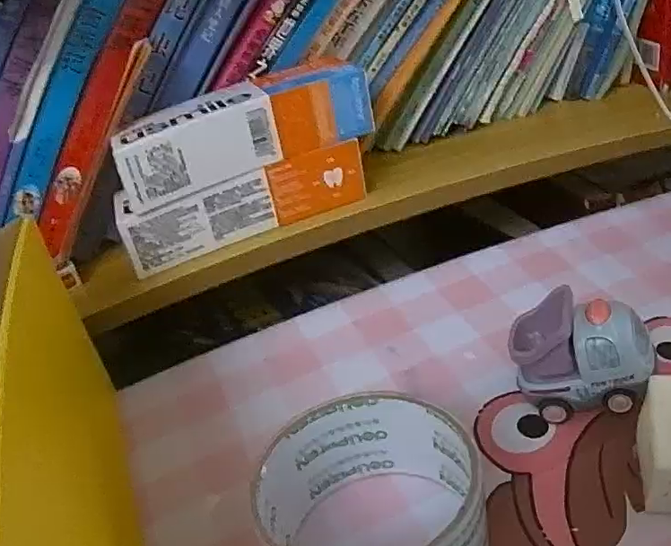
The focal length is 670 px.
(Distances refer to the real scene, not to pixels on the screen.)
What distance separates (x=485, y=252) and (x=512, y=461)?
17.0 centimetres

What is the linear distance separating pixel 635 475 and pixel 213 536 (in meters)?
0.181

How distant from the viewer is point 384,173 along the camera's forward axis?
43.6 cm

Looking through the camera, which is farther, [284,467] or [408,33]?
[408,33]

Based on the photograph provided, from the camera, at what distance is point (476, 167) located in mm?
426

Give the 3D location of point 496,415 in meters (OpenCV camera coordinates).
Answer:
(0.073, 0.064, 0.292)

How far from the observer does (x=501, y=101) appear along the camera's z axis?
1.578ft

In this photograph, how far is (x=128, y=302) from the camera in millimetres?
374

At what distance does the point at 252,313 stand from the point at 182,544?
10.05 inches

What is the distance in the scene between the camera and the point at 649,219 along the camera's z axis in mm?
411

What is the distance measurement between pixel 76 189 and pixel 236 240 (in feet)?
0.369

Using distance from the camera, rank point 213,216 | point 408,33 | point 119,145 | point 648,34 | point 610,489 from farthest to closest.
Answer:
point 648,34 > point 408,33 > point 213,216 > point 119,145 > point 610,489

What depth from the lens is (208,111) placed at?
363 mm

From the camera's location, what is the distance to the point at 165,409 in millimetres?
345

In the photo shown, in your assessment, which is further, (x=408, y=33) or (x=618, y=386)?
(x=408, y=33)

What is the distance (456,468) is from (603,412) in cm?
8.2

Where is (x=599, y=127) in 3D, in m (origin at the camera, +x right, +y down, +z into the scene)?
(0.185, -0.112, 0.455)

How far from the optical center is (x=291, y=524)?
0.255 meters

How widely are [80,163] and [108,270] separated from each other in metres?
0.070

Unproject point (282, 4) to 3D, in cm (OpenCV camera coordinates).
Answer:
(-3.8, -16.7, 39.2)

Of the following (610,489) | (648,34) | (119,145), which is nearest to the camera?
(610,489)

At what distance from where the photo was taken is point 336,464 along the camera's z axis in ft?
0.881
